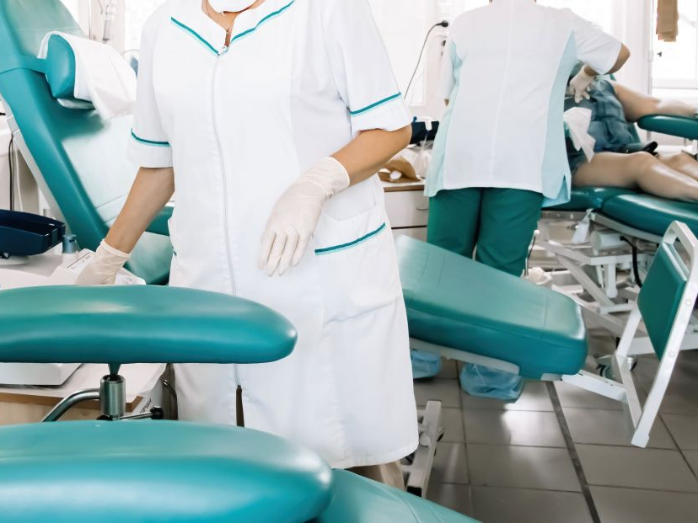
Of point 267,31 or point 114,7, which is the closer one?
point 267,31

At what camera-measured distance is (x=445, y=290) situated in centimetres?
204

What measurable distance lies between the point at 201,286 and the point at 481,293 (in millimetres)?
834

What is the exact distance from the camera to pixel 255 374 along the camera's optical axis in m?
1.43

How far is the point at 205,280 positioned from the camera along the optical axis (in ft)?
4.75

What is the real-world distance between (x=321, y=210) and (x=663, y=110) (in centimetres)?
298

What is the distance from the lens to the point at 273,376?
1428mm

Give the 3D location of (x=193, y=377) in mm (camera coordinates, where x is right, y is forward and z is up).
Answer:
(-264, 1470, -198)

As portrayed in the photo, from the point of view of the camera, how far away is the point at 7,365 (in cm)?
114

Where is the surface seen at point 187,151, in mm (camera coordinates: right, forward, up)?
(-264, 1417, 181)

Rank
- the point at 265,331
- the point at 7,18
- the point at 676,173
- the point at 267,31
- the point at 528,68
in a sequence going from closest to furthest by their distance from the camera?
the point at 265,331, the point at 267,31, the point at 7,18, the point at 528,68, the point at 676,173

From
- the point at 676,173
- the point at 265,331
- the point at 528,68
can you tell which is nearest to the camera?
the point at 265,331

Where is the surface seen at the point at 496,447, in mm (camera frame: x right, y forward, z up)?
(433, 2549, -548)

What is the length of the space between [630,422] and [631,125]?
2581 mm

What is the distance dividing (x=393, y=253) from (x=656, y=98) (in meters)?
2.95

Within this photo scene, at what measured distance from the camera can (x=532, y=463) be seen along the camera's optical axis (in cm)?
244

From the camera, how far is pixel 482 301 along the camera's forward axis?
78.8 inches

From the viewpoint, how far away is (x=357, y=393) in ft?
4.81

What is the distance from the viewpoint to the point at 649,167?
3450mm

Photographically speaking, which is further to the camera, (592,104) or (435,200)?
(592,104)

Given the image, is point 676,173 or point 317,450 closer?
point 317,450

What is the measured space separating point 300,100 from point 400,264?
2.86ft

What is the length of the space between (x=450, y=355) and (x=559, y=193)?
122 cm
